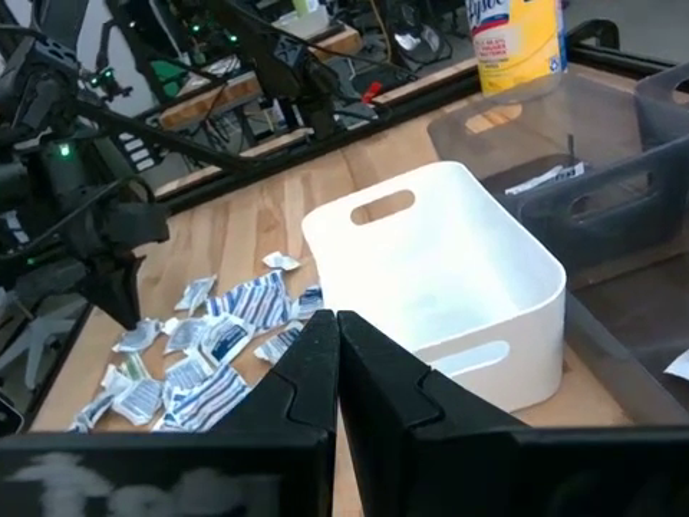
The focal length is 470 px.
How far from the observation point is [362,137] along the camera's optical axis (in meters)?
0.746

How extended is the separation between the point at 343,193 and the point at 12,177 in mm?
367

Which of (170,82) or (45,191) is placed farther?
(170,82)

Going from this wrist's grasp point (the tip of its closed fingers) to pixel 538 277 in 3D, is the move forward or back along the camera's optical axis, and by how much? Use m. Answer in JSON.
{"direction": "forward", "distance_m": 0.171}

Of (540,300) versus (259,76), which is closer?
(540,300)

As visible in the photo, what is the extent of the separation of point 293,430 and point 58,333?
2.730m

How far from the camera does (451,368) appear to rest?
25.4cm

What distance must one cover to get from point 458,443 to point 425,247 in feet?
1.239

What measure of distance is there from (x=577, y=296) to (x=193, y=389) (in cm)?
29.7

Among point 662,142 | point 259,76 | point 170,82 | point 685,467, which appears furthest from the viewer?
point 170,82

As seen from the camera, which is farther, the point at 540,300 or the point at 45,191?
the point at 45,191

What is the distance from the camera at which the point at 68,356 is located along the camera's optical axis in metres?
0.505

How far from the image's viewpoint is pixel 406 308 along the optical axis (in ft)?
1.259

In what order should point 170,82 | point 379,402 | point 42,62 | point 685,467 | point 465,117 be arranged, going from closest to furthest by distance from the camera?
point 685,467 < point 379,402 < point 42,62 < point 465,117 < point 170,82

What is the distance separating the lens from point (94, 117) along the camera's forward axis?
692 mm

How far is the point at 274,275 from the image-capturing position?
483mm

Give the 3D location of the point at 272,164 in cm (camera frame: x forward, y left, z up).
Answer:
(75.4, 12.0, 15.4)

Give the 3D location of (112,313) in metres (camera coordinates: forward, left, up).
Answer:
(0.473, 0.246, -0.059)

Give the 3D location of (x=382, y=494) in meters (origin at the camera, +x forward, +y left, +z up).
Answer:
(0.074, -0.006, -0.037)

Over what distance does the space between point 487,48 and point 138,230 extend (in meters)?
0.492

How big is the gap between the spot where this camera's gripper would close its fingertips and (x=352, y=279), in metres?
0.313

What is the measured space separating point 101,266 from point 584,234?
16.32 inches

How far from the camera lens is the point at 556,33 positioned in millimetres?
604

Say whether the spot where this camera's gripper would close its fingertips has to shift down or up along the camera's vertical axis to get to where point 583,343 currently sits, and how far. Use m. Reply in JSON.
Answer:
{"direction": "down", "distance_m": 0.030}

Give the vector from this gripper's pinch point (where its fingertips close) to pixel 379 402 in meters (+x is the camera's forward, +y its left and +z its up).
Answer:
(-0.037, -0.005, -0.004)

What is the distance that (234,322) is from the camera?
17.02 inches

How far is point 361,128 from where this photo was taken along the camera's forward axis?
2.424 ft
